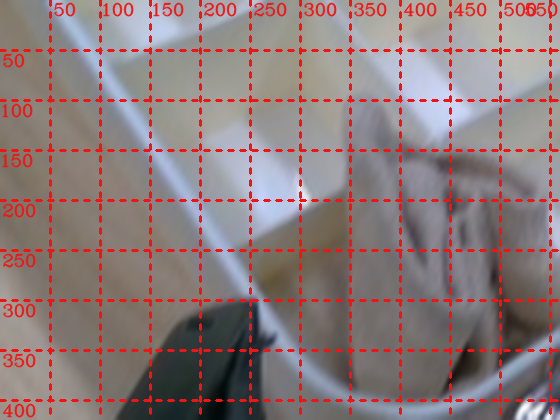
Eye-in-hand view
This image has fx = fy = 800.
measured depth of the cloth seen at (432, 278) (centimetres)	16.4
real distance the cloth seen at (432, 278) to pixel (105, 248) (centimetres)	10.7
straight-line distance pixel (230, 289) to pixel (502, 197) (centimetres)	6.4
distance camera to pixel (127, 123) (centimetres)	16.7
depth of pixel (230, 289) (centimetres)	15.9
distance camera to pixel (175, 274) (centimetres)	23.1
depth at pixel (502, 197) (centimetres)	17.5
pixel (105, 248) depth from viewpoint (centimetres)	23.4
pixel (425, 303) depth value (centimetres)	16.1
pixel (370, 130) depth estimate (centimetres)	17.7
